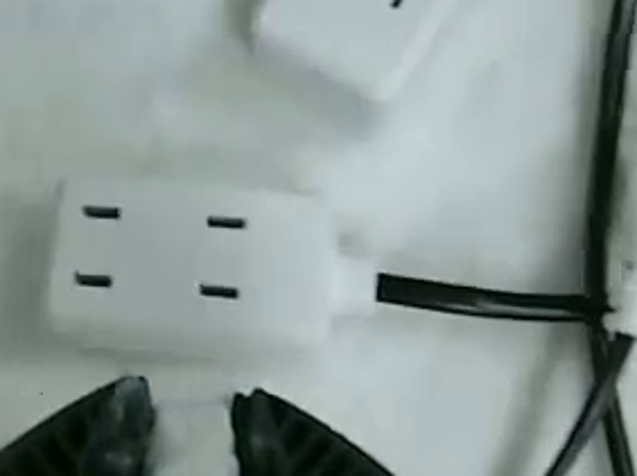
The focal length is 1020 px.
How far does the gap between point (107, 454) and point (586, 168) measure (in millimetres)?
120

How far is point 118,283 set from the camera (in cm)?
17.7

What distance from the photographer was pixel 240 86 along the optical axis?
0.684 feet

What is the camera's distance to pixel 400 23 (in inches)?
7.39

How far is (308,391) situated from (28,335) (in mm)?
56

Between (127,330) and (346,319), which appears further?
(346,319)

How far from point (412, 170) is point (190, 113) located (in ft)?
0.15

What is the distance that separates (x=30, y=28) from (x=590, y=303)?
0.12m

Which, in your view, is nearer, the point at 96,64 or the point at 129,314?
the point at 129,314

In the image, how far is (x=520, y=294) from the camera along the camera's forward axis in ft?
0.63

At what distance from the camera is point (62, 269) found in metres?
0.18

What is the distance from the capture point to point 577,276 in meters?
0.20

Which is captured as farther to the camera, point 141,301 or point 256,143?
point 256,143

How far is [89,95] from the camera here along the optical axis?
209 mm

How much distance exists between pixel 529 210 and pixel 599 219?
0.041ft

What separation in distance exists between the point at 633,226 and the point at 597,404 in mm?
33

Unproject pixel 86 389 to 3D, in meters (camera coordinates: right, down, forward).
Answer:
(-0.045, 0.029, 0.194)

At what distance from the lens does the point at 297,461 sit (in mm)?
118

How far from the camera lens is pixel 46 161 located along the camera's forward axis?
0.21 meters

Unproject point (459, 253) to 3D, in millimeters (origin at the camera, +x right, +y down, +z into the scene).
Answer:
(27, 3, 199)

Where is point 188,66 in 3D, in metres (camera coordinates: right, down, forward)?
(-0.027, -0.035, 0.210)
